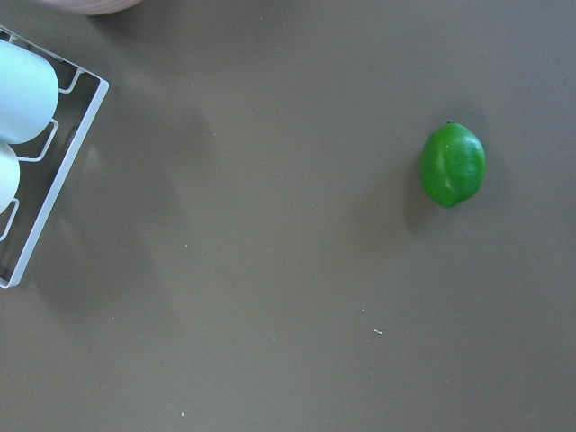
Q: what's the gap in depth from point x=449, y=152 to point x=209, y=48
A: 2.2 inches
Q: Point x=310, y=107: less than 20 inches from camera? Return a boolean.
A: true
Q: Give an estimate of the distance between point x=472, y=176 and point x=209, y=48.
A: 10.4 inches
